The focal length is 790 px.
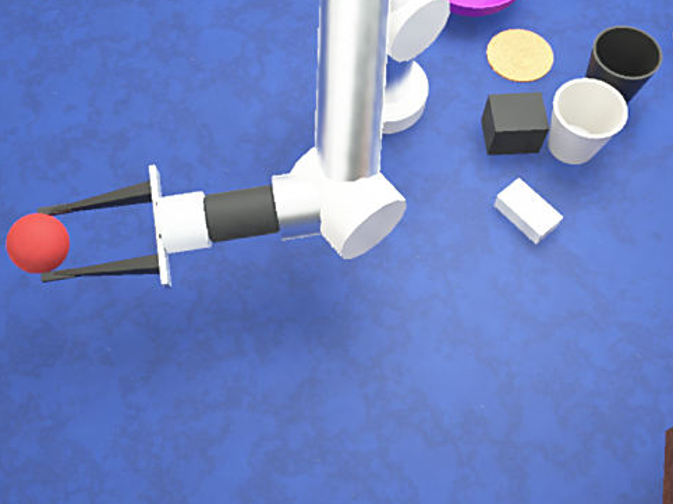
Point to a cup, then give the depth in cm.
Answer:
(584, 114), 99.5 cm

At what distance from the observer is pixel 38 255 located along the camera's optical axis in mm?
751

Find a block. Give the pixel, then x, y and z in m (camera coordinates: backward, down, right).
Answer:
(514, 123), at (-0.955, -0.155, 0.214)

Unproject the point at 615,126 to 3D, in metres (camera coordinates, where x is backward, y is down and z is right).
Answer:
(-0.950, -0.151, 0.332)

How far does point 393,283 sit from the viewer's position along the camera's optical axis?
918 millimetres

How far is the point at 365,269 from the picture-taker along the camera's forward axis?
0.925 meters

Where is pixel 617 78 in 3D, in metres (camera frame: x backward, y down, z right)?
(-0.944, -0.206, 0.334)

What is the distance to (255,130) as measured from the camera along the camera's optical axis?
100.7cm

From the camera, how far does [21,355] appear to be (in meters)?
0.870

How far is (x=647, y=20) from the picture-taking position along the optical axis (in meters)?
1.098

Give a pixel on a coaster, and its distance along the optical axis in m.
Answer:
(519,56), 1.062 m

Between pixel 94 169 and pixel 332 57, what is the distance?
0.404m

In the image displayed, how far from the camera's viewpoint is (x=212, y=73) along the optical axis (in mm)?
1045

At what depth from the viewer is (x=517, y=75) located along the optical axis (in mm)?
1047
